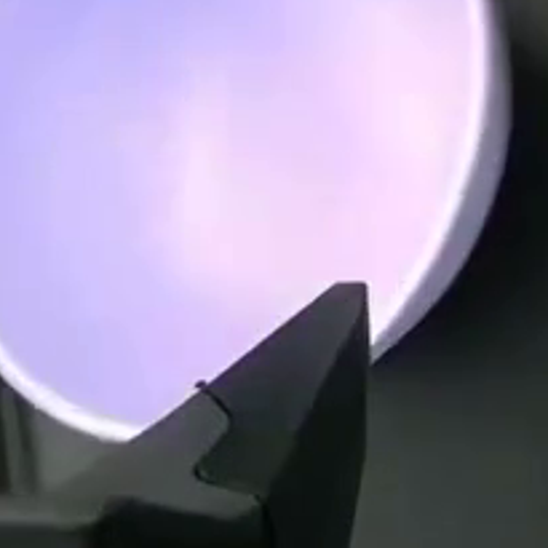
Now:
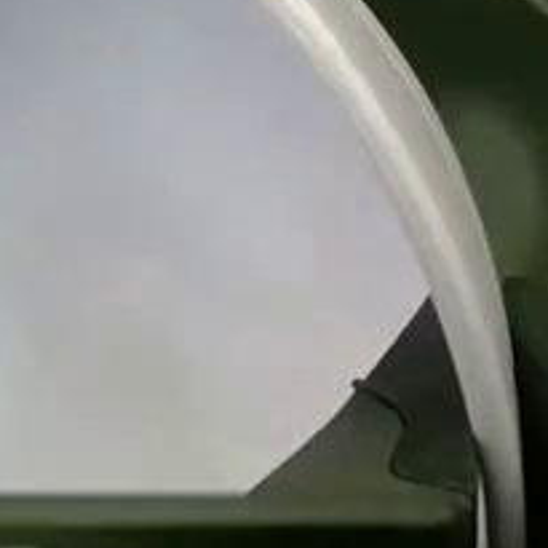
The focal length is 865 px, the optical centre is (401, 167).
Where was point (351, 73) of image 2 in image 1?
moved
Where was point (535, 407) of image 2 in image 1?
on the gripper
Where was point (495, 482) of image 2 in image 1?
on the gripper
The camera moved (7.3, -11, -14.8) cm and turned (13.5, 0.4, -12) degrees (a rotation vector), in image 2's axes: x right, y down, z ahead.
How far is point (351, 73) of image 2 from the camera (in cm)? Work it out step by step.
Match in image 1: it moved, so can't triangulate
Depth ≈ 7.4 cm
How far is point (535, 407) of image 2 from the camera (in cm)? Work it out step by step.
Match in image 1: it moves with the camera, so can't triangulate
Depth ≈ 8.1 cm
